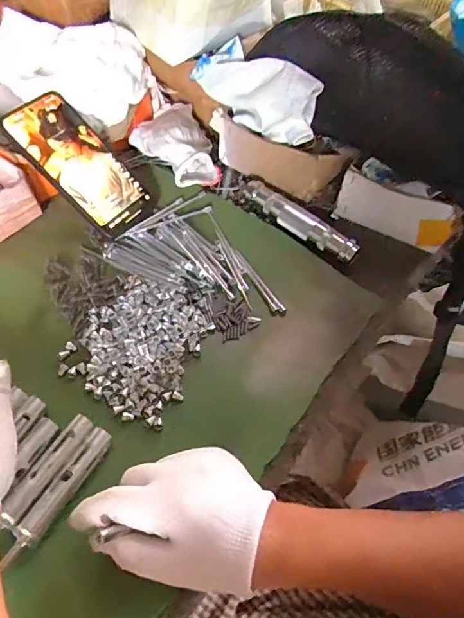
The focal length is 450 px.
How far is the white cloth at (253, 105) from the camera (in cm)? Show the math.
Opposite edges: (195, 78), (313, 139)
True span: about 13.5 cm
Span in pixels = sqrt((313 - 195)^2 + (139 - 78)^2) = 133 px
Depth = focal length * true span / span in pixels = 450 * 13.5 / 133 = 45.7 cm
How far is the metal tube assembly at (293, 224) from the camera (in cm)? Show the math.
Opposite edges: (242, 185), (354, 257)
True span: about 14.3 cm
Span in pixels = sqrt((354 - 242)^2 + (257 - 185)^2) = 133 px
Depth = focal length * true span / span in pixels = 450 * 14.3 / 133 = 48.4 cm
